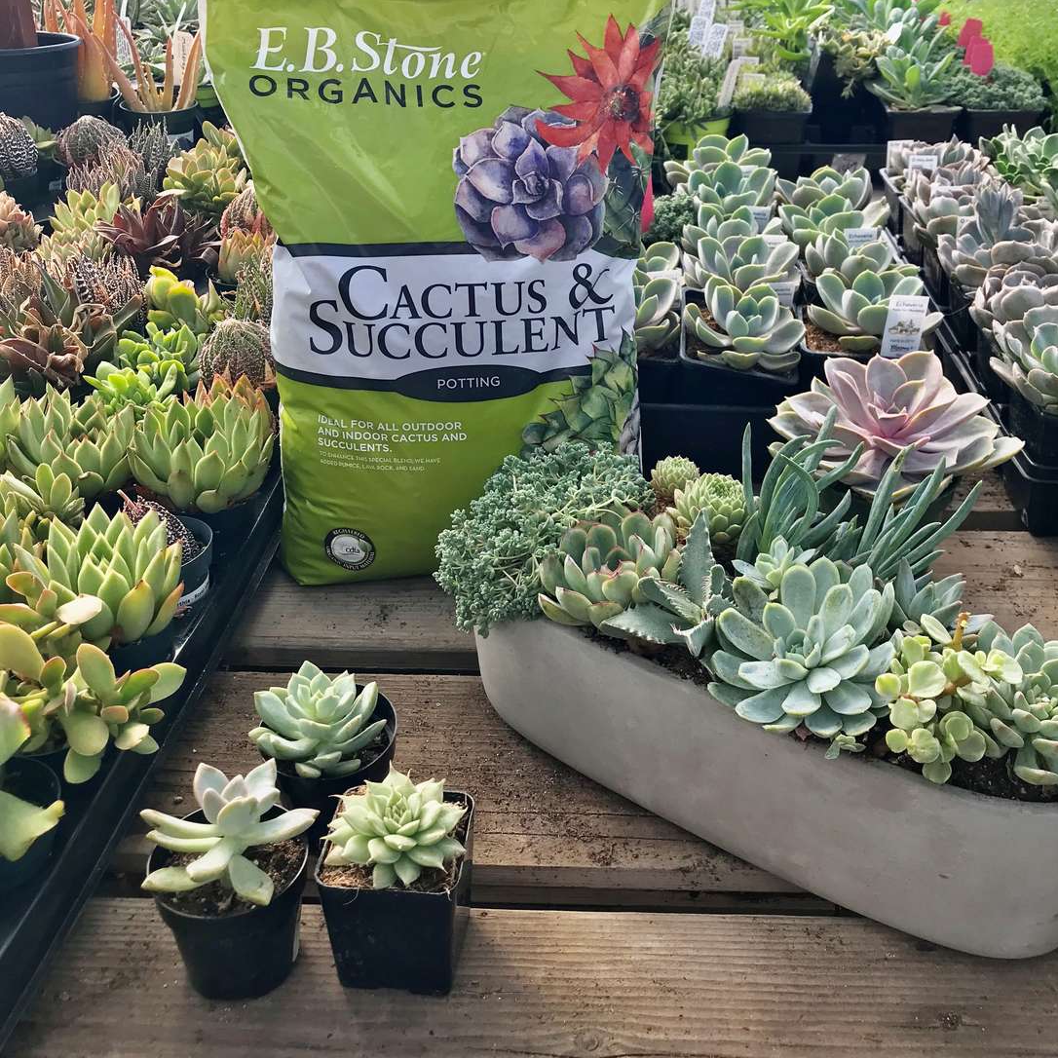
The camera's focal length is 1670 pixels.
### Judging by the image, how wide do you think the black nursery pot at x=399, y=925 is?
Approximately 9.4 cm.

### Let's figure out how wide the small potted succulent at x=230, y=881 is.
Approximately 8.8 cm.

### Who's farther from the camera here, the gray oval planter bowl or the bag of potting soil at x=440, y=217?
The bag of potting soil.

